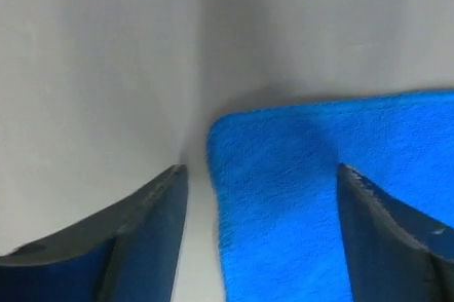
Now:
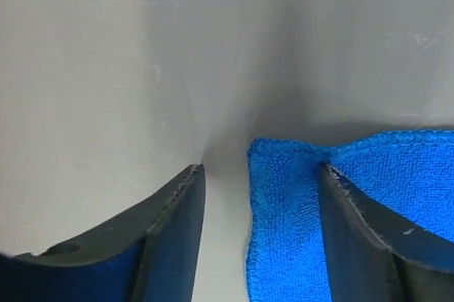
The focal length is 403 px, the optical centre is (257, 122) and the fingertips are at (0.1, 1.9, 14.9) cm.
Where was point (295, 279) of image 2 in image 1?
[269, 256]
